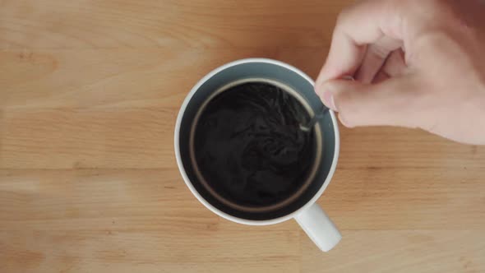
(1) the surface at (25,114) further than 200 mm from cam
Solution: Yes.
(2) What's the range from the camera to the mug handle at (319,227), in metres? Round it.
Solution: 0.37 m.
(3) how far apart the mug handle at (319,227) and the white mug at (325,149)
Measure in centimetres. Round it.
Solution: I get 5 cm.
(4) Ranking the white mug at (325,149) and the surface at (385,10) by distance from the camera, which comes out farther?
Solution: That would be the white mug at (325,149).
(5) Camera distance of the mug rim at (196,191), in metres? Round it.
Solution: 0.36 m.
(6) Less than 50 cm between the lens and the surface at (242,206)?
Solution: Yes.
